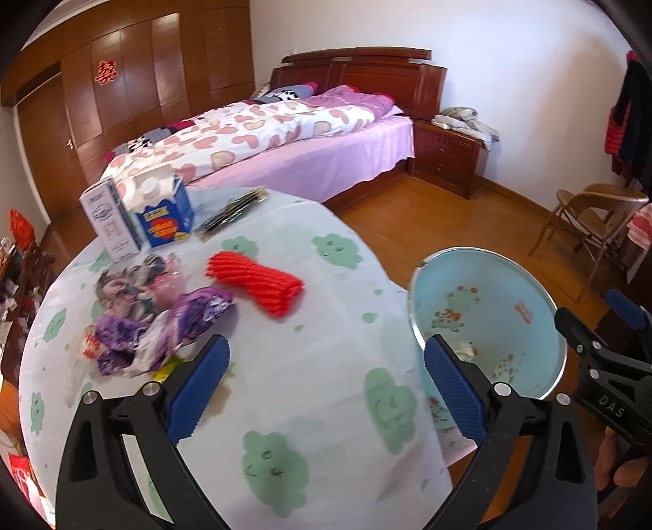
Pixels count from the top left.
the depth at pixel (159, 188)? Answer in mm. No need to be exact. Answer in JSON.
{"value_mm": 283}

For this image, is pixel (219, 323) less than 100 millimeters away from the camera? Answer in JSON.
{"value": false}

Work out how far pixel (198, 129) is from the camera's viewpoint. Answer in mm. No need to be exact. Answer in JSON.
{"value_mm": 1163}

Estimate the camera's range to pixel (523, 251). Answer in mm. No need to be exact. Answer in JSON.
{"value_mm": 1201}

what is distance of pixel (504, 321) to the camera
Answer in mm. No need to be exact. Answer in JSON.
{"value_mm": 318}

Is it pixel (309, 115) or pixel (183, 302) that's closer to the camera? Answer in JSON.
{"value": "pixel (183, 302)"}

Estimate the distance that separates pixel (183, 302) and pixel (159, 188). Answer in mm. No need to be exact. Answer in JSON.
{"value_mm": 200}

